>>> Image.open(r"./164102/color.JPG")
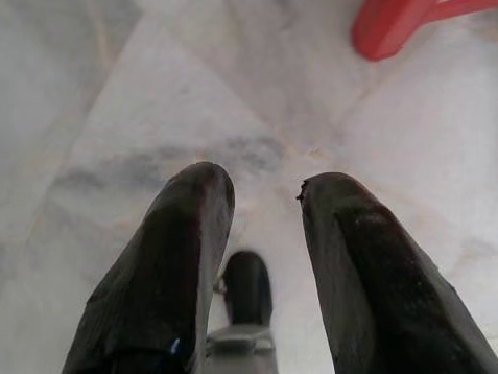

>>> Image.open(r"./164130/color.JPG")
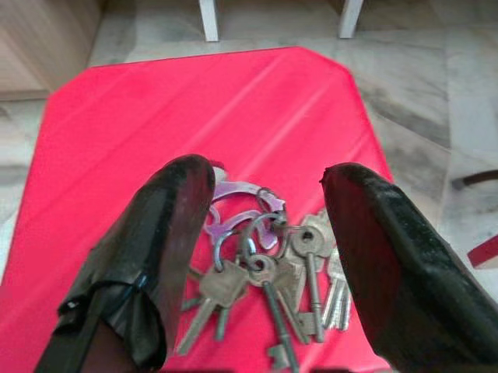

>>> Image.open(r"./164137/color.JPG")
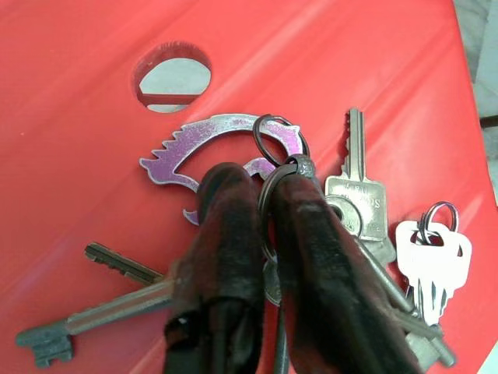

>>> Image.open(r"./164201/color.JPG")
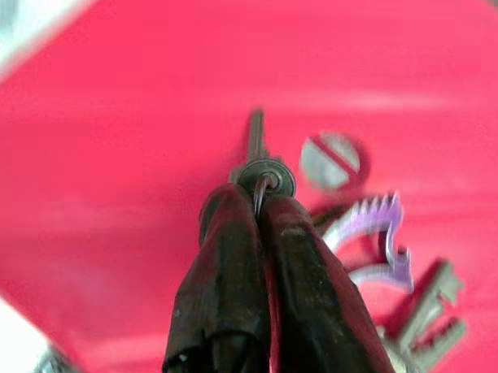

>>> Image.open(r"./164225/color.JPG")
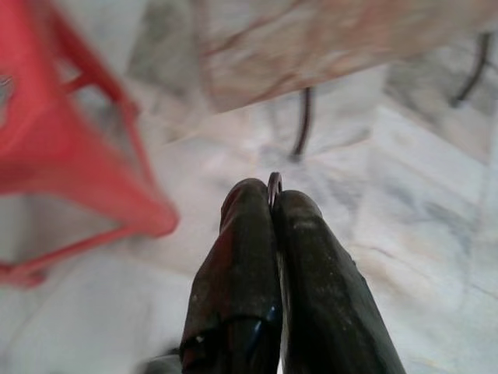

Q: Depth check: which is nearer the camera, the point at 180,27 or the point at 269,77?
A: the point at 269,77
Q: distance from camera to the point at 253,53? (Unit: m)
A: 0.423 m
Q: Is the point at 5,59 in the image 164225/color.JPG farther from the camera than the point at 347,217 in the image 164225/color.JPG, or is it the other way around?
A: the point at 347,217 in the image 164225/color.JPG
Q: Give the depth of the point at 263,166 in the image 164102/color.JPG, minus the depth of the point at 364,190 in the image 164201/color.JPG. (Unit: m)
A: 0.527 m
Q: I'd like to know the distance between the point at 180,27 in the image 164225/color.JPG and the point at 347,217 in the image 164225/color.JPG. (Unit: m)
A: 0.676 m
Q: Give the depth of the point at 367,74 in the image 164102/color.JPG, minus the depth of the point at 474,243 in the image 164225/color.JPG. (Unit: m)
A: -0.132 m
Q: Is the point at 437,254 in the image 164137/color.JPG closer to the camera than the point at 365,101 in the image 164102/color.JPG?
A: yes
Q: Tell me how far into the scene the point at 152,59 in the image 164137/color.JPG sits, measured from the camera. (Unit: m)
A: 0.130 m
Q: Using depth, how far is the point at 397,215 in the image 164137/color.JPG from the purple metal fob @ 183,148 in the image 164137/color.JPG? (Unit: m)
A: 0.089 m
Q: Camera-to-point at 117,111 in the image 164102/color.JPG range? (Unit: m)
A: 0.685 m
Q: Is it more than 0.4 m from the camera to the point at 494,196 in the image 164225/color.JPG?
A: yes
